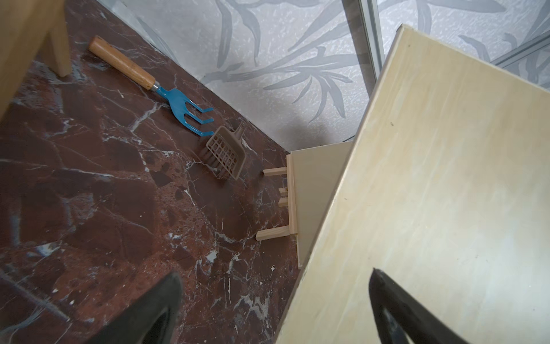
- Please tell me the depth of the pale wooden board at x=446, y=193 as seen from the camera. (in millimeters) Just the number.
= 159
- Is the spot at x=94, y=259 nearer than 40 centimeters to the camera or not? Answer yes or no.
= yes
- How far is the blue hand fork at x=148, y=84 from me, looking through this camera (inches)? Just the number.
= 12.0
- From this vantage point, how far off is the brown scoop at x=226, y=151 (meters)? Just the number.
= 0.427
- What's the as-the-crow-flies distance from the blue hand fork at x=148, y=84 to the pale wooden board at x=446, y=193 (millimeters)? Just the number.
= 398
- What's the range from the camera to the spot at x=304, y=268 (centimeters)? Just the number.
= 16.0
